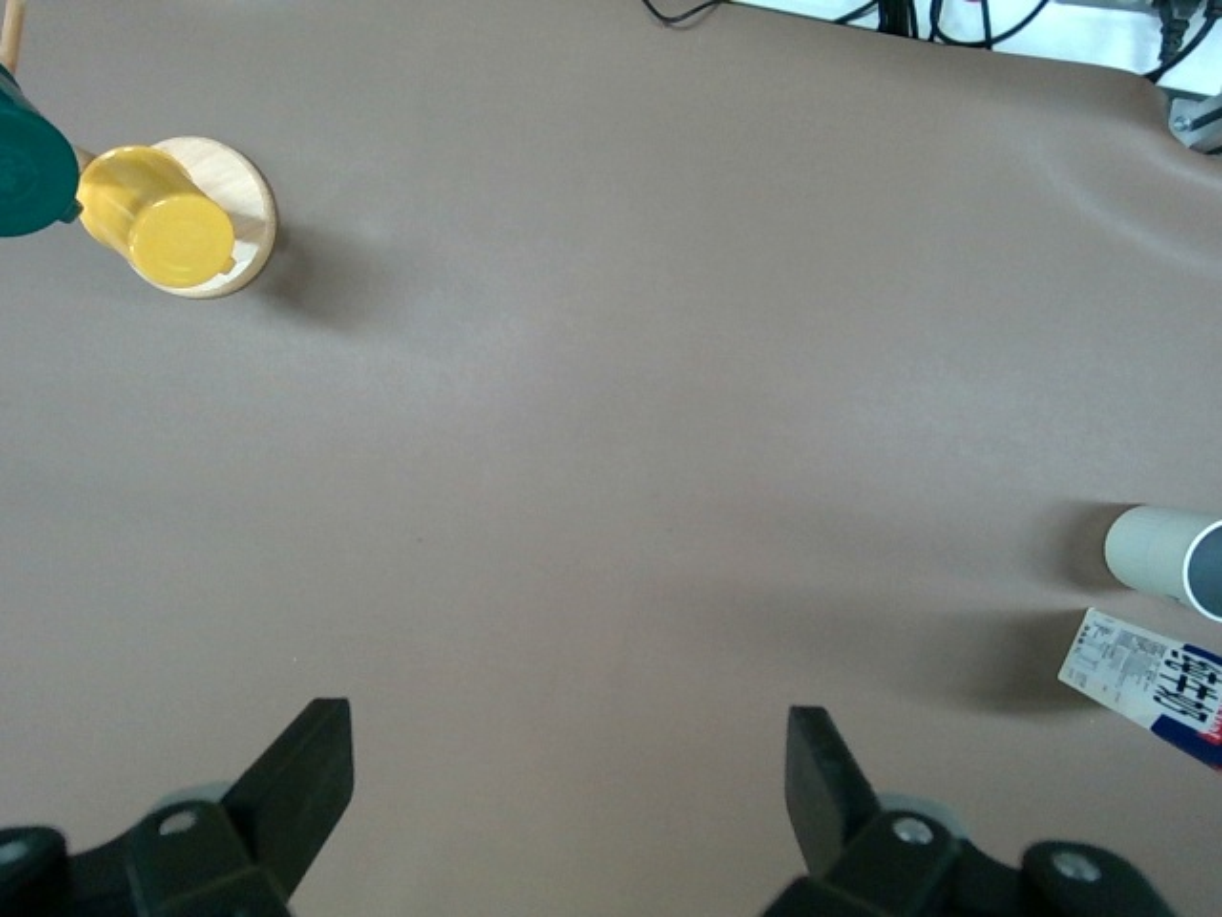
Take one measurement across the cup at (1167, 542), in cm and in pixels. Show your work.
Actual size ≈ 7.0 cm
Edges: (1161, 595), (1172, 510)
Apparent size = sqrt((1172 - 1161)^2 + (595 - 510)^2) = 86 px
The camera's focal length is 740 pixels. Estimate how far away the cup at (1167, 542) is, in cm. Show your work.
Distance from the camera = focal length * actual size / apparent size = 740 * 7.0 / 86 = 60.2 cm
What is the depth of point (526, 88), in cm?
62.0
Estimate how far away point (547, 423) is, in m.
0.641
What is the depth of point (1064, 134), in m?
0.628
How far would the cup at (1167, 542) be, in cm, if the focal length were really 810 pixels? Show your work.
Distance from the camera = focal length * actual size / apparent size = 810 * 7.0 / 86 = 65.9 cm
